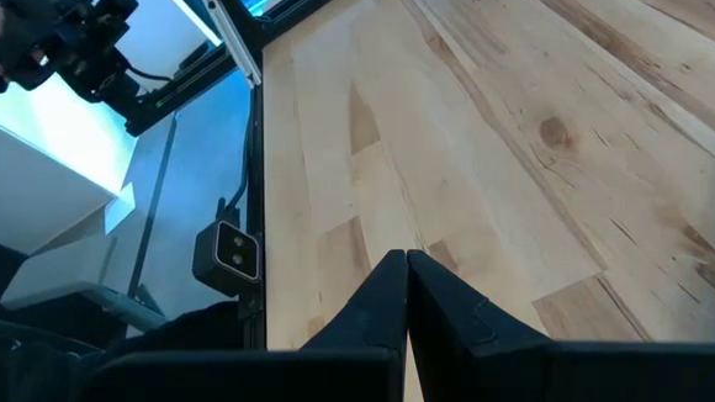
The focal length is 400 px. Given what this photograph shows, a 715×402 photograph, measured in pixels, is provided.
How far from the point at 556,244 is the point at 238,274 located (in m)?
0.229

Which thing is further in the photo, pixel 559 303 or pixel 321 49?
pixel 321 49

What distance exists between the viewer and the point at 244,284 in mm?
321

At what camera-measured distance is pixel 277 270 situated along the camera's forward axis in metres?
0.335

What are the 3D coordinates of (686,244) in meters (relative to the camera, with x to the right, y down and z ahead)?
(0.163, 0.022, 0.193)

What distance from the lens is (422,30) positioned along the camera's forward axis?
430mm

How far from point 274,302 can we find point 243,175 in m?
0.189

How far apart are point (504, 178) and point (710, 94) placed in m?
0.124

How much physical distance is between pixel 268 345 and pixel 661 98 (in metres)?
0.312

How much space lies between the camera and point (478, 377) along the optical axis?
0.176 ft

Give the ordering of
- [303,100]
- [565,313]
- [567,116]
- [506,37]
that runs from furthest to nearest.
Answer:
[303,100]
[506,37]
[567,116]
[565,313]

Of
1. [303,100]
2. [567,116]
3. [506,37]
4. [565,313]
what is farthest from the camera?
[303,100]

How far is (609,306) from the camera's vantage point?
0.197 metres

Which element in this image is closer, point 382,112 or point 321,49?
point 382,112

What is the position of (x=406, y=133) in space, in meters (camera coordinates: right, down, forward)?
(0.043, -0.059, 0.348)

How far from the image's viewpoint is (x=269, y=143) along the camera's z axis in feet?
1.530

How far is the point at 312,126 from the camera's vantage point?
43.7cm

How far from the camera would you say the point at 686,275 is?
0.610 feet

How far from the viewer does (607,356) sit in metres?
0.034

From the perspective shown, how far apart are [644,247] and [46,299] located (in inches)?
35.75

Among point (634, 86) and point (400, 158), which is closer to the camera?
point (634, 86)

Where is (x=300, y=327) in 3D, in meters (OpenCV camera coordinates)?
(-0.042, 0.091, 0.290)

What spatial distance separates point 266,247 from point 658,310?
0.285 meters
